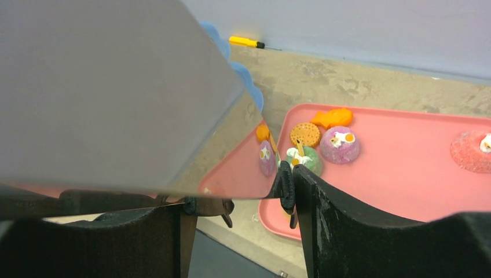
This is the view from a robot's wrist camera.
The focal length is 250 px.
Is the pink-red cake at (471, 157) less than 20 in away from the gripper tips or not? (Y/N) Y
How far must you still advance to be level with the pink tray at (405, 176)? 9.1 cm from the fingertips.
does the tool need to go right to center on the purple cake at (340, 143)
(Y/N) Y
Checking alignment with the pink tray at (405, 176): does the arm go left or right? I'd say right.
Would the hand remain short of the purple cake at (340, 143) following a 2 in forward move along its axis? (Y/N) Y
